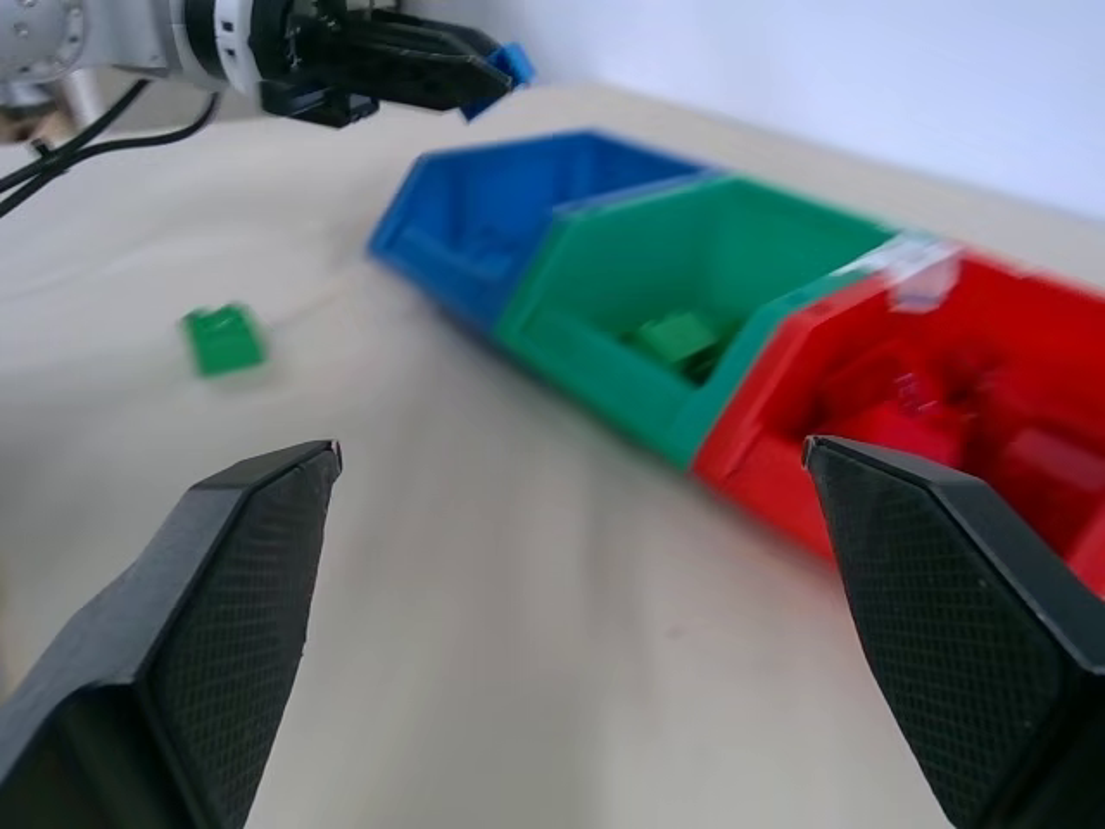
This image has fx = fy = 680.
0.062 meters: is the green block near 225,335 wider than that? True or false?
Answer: false
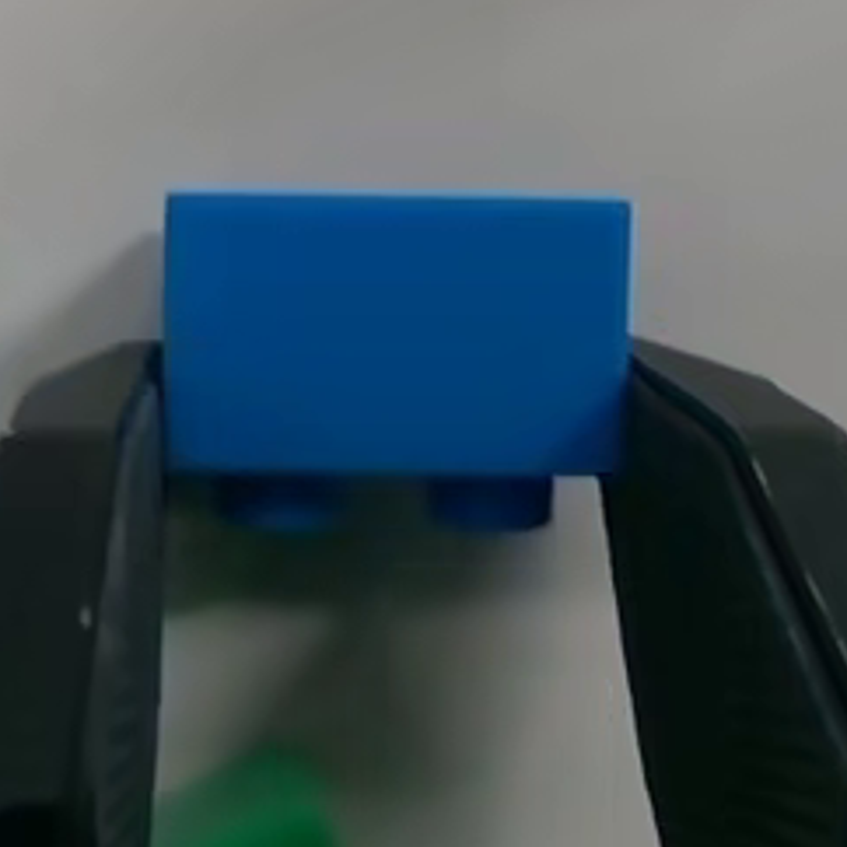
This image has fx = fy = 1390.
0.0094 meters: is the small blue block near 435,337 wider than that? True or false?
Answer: true
